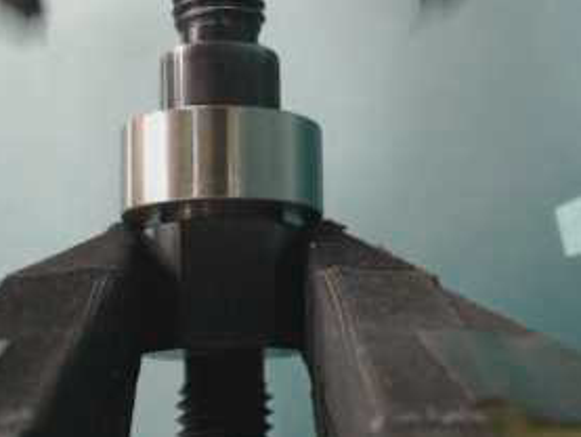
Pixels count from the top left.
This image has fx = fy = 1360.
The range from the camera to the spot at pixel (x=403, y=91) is 0.269 m.
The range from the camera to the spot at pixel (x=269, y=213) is 0.156 m.
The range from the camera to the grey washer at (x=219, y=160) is 0.155 m.
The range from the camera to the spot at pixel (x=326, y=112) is 0.271 m.
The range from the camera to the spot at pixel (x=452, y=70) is 0.268 m.
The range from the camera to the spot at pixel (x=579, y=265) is 0.240 m.
